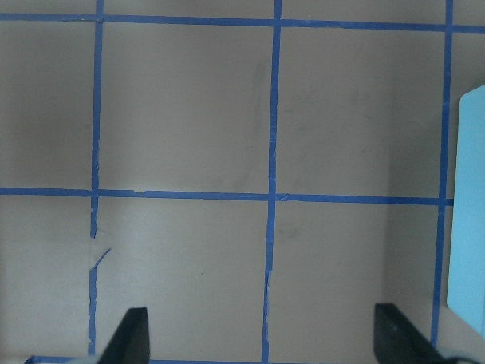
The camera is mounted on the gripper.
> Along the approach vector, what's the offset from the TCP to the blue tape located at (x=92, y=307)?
347 millimetres.
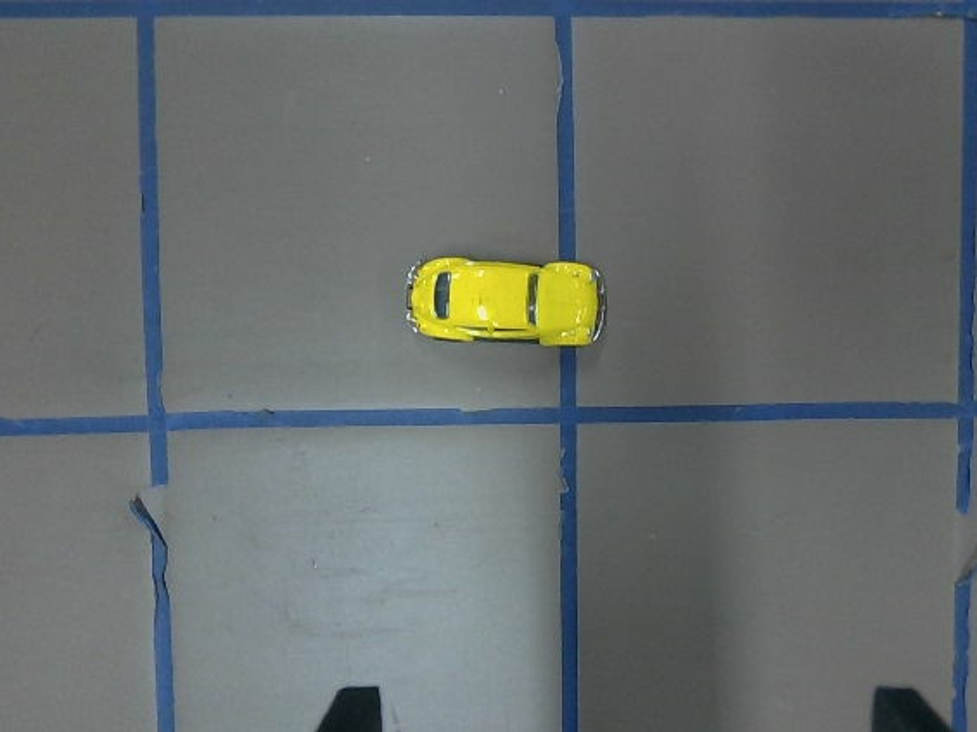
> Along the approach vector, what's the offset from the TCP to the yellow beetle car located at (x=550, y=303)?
288 millimetres.
